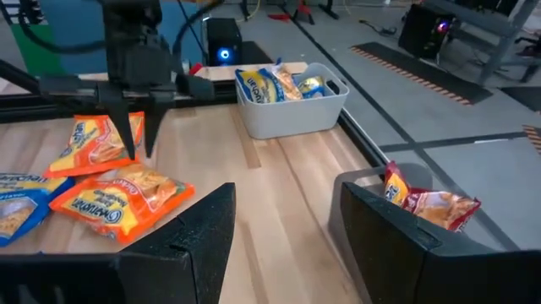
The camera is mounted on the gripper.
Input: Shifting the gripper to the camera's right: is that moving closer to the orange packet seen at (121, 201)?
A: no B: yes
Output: A
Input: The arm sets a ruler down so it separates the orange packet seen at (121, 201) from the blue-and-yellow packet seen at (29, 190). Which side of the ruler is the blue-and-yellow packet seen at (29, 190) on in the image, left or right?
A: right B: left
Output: B
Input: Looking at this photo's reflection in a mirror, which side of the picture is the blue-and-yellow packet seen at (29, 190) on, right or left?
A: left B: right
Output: B
